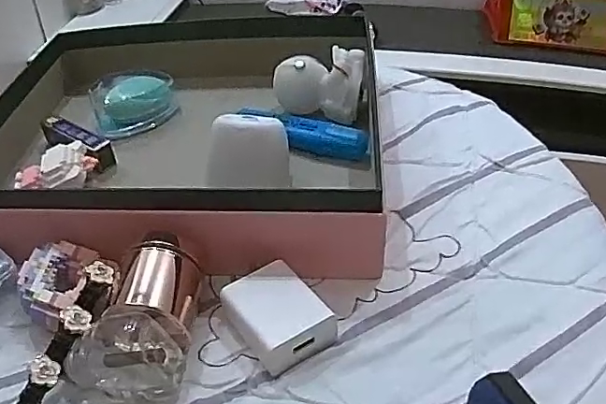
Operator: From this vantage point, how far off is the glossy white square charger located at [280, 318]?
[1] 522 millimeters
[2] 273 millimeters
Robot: 2
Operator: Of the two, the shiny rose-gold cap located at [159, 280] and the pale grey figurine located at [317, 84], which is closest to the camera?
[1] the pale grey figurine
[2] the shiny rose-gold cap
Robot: 2
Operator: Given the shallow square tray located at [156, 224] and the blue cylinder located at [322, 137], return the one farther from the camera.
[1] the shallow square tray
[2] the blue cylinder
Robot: 2
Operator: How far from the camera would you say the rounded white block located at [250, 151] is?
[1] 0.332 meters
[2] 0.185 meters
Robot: 1
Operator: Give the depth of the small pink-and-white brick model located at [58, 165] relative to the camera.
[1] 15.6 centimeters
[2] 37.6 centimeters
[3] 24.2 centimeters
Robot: 2
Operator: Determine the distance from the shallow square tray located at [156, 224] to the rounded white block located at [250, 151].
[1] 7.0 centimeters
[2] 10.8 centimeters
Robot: 1
